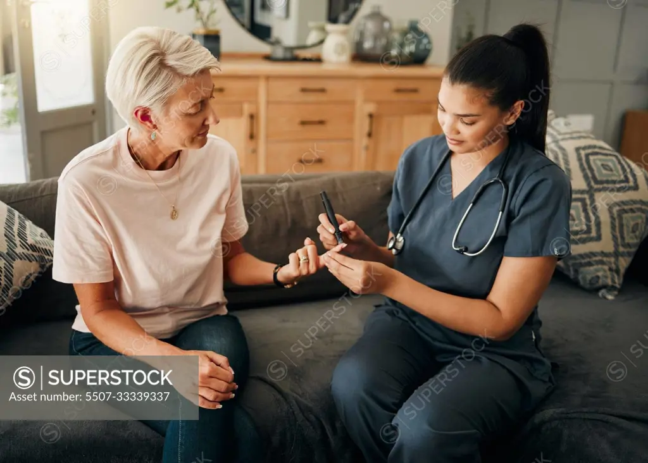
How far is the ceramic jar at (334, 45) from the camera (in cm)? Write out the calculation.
Edges: (336, 24), (336, 64)
Actual span ≈ 23.4 cm
Span in pixels = 64 − 24 = 40 px
Focal length ≈ 650 px
Distance from the camera = focal length × actual span ÷ span in pixels = 650 × 23.4 ÷ 40 = 380.2 cm
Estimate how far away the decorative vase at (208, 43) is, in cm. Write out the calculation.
Edges: (193, 31), (220, 55)
Actual span ≈ 18.9 cm
Span in pixels = √((220 − 193)² + (55 − 31)²) = 36 px
Distance from the camera = focal length × actual span ÷ span in pixels = 650 × 18.9 ÷ 36 = 341.2 cm
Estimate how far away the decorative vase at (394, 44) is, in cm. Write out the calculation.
Edges: (395, 29), (395, 65)
Actual span ≈ 21.6 cm
Span in pixels = 65 − 29 = 36 px
Distance from the camera = focal length × actual span ÷ span in pixels = 650 × 21.6 ÷ 36 = 390.0 cm
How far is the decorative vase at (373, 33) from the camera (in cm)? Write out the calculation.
Edges: (375, 5), (370, 61)
Actual span ≈ 33.8 cm
Span in pixels = √((375 − 370)² + (61 − 5)²) = 56 px
Distance from the camera = focal length × actual span ÷ span in pixels = 650 × 33.8 ÷ 56 = 392.3 cm
